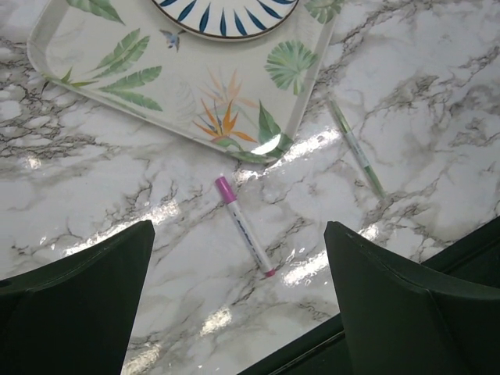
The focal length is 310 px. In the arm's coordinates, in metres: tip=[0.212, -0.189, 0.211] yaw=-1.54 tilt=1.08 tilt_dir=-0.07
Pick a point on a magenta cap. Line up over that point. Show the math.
Magenta cap: pixel (221, 183)
Where the gripper would land: (215, 242)
Gap right in the image ≈ 0.005 m
Gap up in the image ≈ 0.065 m
Image right, in the arm's axes = (cos(yaw), sin(yaw)) = (cos(-1.54), sin(-1.54)) = (0.031, -1.000)
Image up, in the arm's axes = (-sin(yaw), cos(yaw)) = (1.000, 0.031)
Move = gap right * image right + gap up * image up = 0.005 * (0.031, -1.000) + 0.065 * (1.000, 0.031) = (0.065, -0.003) m
Goal = tip + move = (0.212, -0.189) + (0.065, -0.003) = (0.277, -0.192) m
Length of the move = sqrt(0.065^2 + (-0.003)^2) = 0.065 m
Lined up before the move (within 0.02 m)? 0.065 >= 0.02, so no
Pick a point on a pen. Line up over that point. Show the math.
Pen: pixel (259, 254)
Where the gripper would land: (215, 242)
Gap right in the image ≈ 0.048 m
Gap up in the image ≈ -0.012 m
Image right, in the arm's axes = (cos(yaw), sin(yaw)) = (cos(-1.54), sin(-1.54)) = (0.031, -1.000)
Image up, in the arm's axes = (-sin(yaw), cos(yaw)) = (1.000, 0.031)
Move = gap right * image right + gap up * image up = 0.048 * (0.031, -1.000) + (-0.012) * (1.000, 0.031) = (-0.011, -0.048) m
Goal = tip + move = (0.212, -0.189) + (-0.011, -0.048) = (0.201, -0.237) m
Length of the move = sqrt((-0.011)^2 + (-0.048)^2) = 0.049 m
Lined up before the move (within 0.02 m)? 0.049 >= 0.02, so no
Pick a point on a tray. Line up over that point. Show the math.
Tray: pixel (235, 98)
Where the gripper would land: (215, 242)
Gap right in the image ≈ 0.019 m
Gap up in the image ≈ 0.168 m
Image right, in the arm's axes = (cos(yaw), sin(yaw)) = (cos(-1.54), sin(-1.54)) = (0.031, -1.000)
Image up, in the arm's axes = (-sin(yaw), cos(yaw)) = (1.000, 0.031)
Move = gap right * image right + gap up * image up = 0.019 * (0.031, -1.000) + 0.168 * (1.000, 0.031) = (0.169, -0.014) m
Goal = tip + move = (0.212, -0.189) + (0.169, -0.014) = (0.381, -0.203) m
Length of the move = sqrt(0.169^2 + (-0.014)^2) = 0.170 m
Lined up before the move (within 0.02 m)? 0.170 >= 0.02, so no
